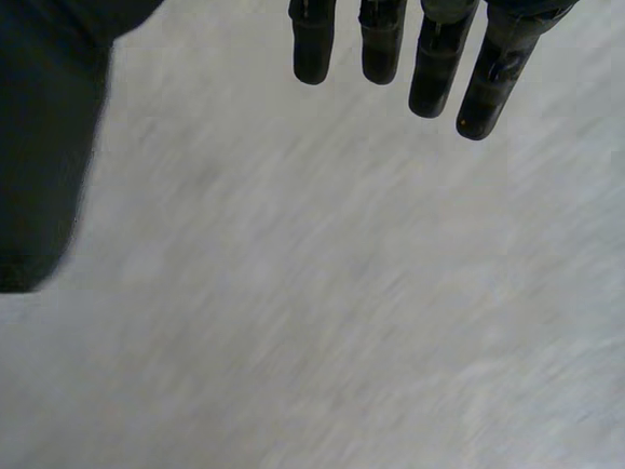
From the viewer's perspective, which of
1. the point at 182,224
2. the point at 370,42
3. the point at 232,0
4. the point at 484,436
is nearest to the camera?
the point at 370,42

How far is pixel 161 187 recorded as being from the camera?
0.542 m

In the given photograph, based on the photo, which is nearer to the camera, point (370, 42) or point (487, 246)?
point (370, 42)

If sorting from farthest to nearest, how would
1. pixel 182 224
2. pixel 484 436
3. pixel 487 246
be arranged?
pixel 484 436, pixel 487 246, pixel 182 224

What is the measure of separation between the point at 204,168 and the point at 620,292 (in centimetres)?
77.4

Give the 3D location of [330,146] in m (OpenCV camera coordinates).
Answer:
(0.024, -0.116, 0.562)

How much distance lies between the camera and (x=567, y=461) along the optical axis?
1045 mm

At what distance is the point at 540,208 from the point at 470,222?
11.7cm

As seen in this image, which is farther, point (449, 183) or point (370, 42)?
point (449, 183)

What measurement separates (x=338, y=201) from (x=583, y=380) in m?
0.705

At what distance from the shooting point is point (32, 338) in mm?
606

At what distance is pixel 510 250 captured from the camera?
0.701 metres

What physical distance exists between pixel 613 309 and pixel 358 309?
0.507 m

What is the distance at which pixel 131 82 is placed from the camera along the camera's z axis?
479 mm

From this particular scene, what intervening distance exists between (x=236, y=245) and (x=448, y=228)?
32.1 cm

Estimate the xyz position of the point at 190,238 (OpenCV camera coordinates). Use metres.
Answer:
(-0.169, 0.005, 0.583)

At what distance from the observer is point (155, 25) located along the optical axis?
17.98 inches

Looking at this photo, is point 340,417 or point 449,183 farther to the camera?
point 340,417

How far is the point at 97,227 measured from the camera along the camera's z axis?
549 mm

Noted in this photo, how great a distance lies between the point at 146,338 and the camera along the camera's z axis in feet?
2.115

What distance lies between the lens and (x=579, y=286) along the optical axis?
30.38 inches

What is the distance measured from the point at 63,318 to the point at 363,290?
1.480 ft

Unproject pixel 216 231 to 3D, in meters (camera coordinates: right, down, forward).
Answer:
(-0.133, -0.004, 0.586)
